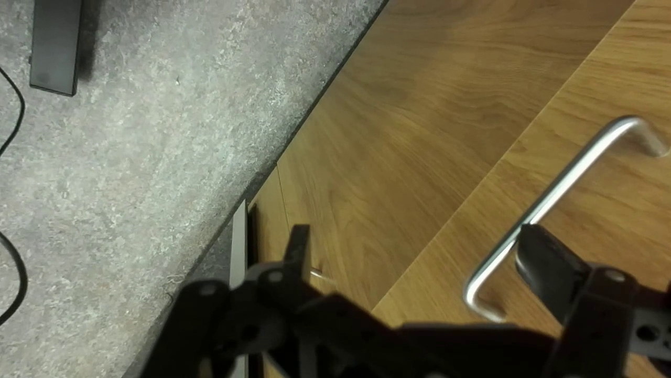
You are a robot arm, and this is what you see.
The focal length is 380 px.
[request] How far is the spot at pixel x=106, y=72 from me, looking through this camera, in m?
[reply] Roughly 0.796m from the viewpoint.
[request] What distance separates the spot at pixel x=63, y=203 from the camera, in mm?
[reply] Maybe 880mm.
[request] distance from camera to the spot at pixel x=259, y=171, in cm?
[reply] Roughly 95.6cm.
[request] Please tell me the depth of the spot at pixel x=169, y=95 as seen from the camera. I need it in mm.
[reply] Estimated at 839mm.
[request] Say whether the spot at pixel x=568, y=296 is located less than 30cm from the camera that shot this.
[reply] Yes
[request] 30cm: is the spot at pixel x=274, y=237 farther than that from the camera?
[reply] Yes
